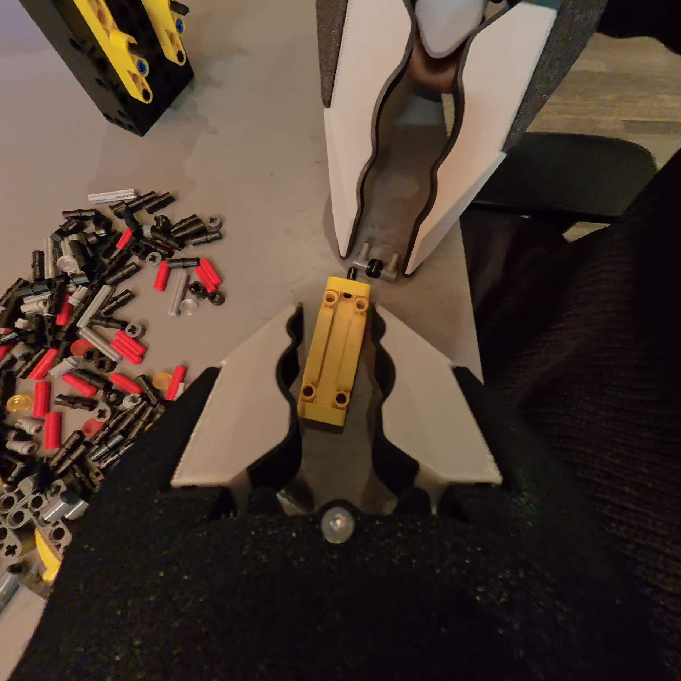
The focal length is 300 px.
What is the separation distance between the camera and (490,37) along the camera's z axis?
103 millimetres

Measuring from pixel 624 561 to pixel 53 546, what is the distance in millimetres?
241

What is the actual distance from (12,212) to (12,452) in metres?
0.126

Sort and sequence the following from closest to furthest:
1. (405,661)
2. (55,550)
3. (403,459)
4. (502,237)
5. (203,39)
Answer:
(405,661) < (403,459) < (55,550) < (203,39) < (502,237)

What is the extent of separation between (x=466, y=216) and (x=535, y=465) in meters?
0.294

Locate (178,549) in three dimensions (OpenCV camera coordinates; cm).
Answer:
(-2.7, 3.4, 4.9)

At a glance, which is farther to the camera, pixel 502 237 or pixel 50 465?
pixel 502 237

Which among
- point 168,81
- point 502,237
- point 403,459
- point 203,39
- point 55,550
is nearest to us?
point 403,459

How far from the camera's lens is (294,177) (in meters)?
0.174

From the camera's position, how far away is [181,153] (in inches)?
6.80

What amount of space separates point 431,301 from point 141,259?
156 millimetres

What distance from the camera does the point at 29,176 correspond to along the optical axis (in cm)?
16.3

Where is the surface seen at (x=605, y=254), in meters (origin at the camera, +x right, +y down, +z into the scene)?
(0.161, -0.053, 0.179)

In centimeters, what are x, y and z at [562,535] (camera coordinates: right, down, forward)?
(4.1, 3.6, 5.5)

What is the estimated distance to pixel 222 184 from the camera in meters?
0.170

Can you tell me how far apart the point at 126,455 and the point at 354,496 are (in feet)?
0.328

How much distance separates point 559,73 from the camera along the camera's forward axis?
0.343ft

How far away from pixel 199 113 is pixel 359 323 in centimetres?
16.6

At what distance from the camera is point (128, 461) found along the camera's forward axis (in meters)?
0.066

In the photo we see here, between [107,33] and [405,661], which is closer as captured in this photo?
[405,661]

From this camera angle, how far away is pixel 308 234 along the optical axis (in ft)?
0.545

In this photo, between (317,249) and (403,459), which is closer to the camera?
(403,459)

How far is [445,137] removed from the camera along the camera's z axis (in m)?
0.188
